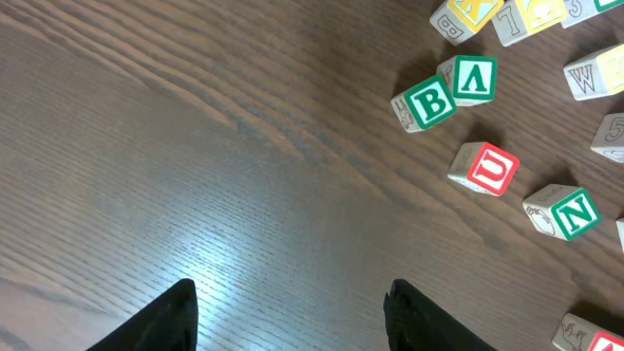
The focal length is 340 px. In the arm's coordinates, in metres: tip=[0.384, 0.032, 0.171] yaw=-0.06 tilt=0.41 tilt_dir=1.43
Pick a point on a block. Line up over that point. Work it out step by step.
Block: pixel (484, 166)
Going straight down, the gripper lands at: (279, 209)
Error right in the picture ≈ 0.145 m
Error up in the picture ≈ 0.036 m
Picture right, in the arm's axes = (cos(yaw), sin(yaw)) = (cos(-0.06), sin(-0.06)) = (0.998, -0.060)
Picture up, in the arm's axes = (-sin(yaw), cos(yaw)) = (0.060, 0.998)
Move = error right · picture right + error up · picture up = 0.145 · (0.998, -0.060) + 0.036 · (0.060, 0.998) = (0.147, 0.027) m
New position = tip + move = (0.384, 0.032) + (0.147, 0.027) = (0.531, 0.059) m
Distance to move = √(0.147² + 0.027²) = 0.149 m
Lined up to begin with (within 0.02 m)? 0.149 ≥ 0.02, so no
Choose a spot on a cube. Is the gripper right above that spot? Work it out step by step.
Cube: pixel (562, 210)
Going straight down, the gripper lands at: (279, 209)
Error right in the picture ≈ 0.204 m
Error up in the picture ≈ 0.004 m
Picture right, in the arm's axes = (cos(yaw), sin(yaw)) = (cos(-0.06), sin(-0.06)) = (0.998, -0.060)
Picture up, in the arm's axes = (-sin(yaw), cos(yaw)) = (0.060, 0.998)
Move = error right · picture right + error up · picture up = 0.204 · (0.998, -0.060) + 0.004 · (0.060, 0.998) = (0.204, -0.008) m
New position = tip + move = (0.384, 0.032) + (0.204, -0.008) = (0.588, 0.024) m
Distance to move = √(0.204² + (-0.008)²) = 0.204 m
Lined up (within 0.02 m)? 0.204 ≥ 0.02, so no
